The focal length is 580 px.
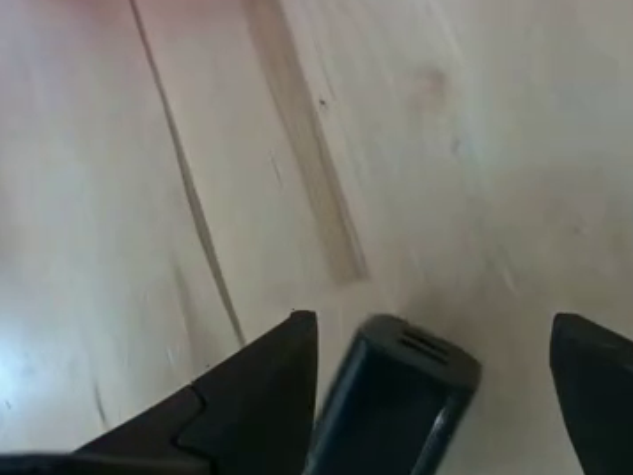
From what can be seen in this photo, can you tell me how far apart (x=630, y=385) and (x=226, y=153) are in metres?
0.13

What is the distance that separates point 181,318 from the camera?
0.18 metres

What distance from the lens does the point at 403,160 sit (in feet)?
0.52

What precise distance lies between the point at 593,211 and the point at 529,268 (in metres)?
0.02

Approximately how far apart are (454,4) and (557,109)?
39 millimetres

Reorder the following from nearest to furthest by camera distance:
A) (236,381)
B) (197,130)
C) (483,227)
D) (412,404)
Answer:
(236,381) < (412,404) < (483,227) < (197,130)

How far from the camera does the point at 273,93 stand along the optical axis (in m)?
0.17

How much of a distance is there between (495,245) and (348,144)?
5.0cm

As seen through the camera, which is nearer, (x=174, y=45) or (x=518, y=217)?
(x=518, y=217)

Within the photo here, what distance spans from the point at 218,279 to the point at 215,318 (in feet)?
0.04

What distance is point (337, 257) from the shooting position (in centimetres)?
16.5

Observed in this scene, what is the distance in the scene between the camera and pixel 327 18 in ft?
0.53

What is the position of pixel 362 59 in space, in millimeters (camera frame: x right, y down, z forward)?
(13, -50, 160)

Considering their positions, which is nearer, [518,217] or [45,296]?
[518,217]

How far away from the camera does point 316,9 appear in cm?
16.3

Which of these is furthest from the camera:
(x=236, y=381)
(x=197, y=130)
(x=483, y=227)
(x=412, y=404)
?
(x=197, y=130)

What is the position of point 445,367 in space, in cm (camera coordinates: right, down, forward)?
(3.1, 3.1, 13.6)

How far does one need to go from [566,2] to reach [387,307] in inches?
3.69

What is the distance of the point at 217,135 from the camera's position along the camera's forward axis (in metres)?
0.18

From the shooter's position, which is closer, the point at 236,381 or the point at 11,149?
the point at 236,381

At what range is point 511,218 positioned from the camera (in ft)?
0.49

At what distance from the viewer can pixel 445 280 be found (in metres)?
0.15

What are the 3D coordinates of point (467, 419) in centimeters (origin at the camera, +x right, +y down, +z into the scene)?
(4.2, 5.0, 15.5)
